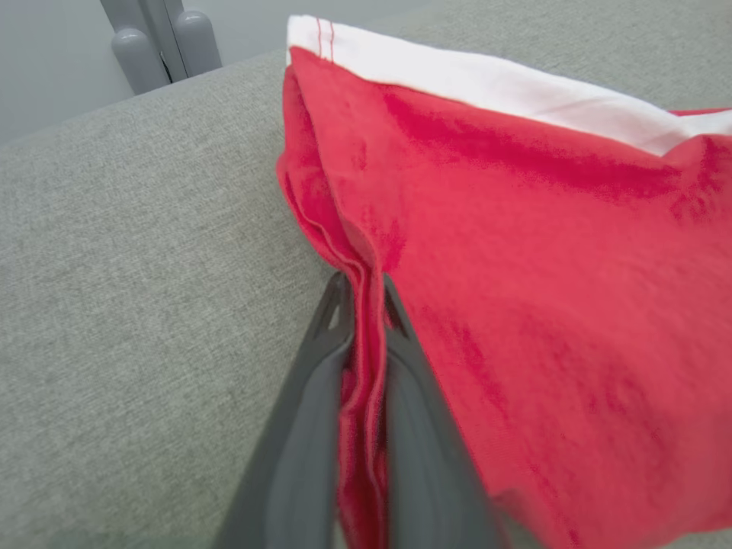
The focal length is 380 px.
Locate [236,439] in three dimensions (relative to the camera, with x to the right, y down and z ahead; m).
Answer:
(-0.040, 0.052, 0.115)

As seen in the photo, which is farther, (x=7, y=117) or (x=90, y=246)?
(x=7, y=117)

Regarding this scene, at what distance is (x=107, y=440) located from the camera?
110 millimetres

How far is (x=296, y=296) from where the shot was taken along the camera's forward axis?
137mm

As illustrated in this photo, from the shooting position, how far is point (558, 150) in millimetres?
163

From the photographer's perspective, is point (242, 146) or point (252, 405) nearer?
point (252, 405)

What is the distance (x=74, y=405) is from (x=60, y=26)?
40.9cm

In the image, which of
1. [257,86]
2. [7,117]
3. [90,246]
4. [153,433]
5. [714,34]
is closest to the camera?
[153,433]

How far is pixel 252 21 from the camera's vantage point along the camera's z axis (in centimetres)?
42.8

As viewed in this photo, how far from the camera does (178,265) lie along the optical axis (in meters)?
0.138

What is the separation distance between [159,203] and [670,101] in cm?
29.2

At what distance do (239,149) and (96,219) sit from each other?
0.067m

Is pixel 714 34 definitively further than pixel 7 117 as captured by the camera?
No

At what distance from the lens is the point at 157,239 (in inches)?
5.60

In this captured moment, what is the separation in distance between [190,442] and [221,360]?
0.086 ft

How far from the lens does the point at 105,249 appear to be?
13.8 cm

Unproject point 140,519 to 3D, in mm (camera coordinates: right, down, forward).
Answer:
(-65, 71, 103)

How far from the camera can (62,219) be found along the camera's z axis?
143 millimetres

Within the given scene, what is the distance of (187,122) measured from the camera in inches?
7.01

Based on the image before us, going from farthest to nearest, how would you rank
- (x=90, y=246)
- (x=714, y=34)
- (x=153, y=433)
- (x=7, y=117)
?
(x=7, y=117)
(x=714, y=34)
(x=90, y=246)
(x=153, y=433)

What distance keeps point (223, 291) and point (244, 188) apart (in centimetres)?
4.8

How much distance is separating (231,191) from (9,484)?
0.123m

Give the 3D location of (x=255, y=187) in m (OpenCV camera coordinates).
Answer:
(-0.048, -0.038, 0.158)
